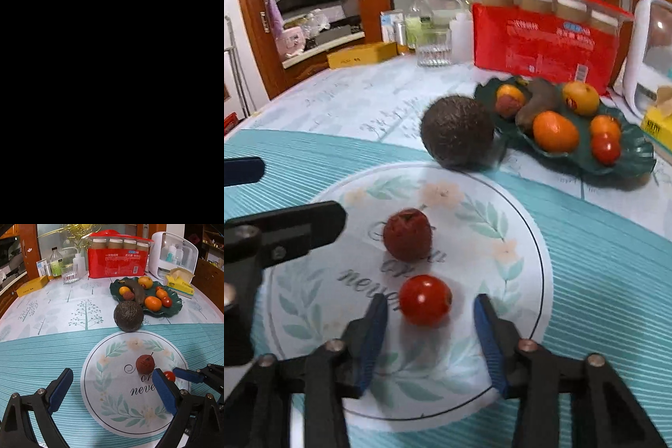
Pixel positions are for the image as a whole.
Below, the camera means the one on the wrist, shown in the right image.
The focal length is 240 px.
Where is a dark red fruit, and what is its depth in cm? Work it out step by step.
Location: (408, 233)
Edges: (407, 208), (407, 262)
Apparent size = 262 - 208 = 54 px
Physical size ~ 3.2 cm
Depth = focal length * physical size / apparent size = 240 * 3.2 / 54 = 14.2 cm
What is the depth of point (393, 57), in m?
0.517
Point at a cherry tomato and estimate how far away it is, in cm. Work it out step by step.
Location: (426, 300)
Edges: (398, 298), (451, 302)
Apparent size = sqrt((451 - 398)**2 + (302 - 298)**2) = 53 px
Physical size ~ 2.7 cm
Depth = focal length * physical size / apparent size = 240 * 2.7 / 53 = 12.2 cm
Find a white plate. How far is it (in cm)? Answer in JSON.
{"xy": [511, 218], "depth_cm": 16.7}
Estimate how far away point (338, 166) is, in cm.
21.9
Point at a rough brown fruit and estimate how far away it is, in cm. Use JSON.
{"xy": [457, 132], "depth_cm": 16.3}
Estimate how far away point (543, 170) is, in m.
0.197
